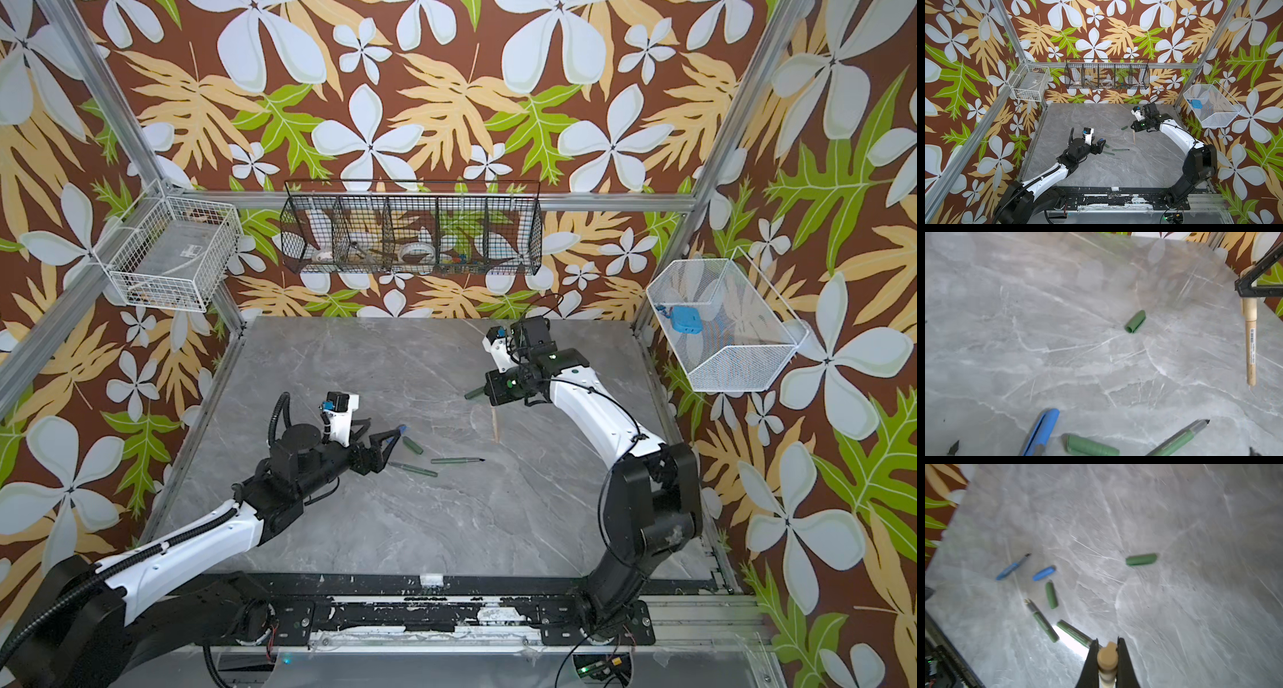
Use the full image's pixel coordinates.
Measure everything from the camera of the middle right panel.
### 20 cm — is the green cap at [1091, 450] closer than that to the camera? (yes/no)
no

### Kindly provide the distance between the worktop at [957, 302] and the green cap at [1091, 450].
24.7 cm

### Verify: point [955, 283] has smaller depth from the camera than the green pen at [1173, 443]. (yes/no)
no

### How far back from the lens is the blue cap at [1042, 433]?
25.4 cm

